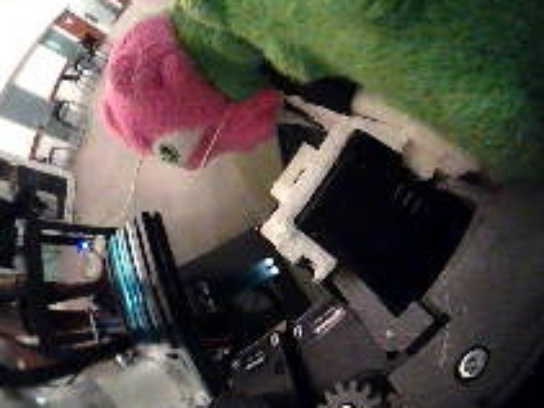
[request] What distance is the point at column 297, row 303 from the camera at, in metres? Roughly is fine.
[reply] ~0.59 metres
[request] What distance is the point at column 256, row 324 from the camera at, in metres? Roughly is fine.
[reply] ~0.61 metres
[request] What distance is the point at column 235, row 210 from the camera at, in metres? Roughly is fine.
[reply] ~1.15 metres
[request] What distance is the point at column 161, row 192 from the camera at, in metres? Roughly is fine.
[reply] ~1.39 metres
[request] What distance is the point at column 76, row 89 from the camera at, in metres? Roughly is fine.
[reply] ~2.69 metres
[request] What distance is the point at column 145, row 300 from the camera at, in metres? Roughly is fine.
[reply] ~0.29 metres
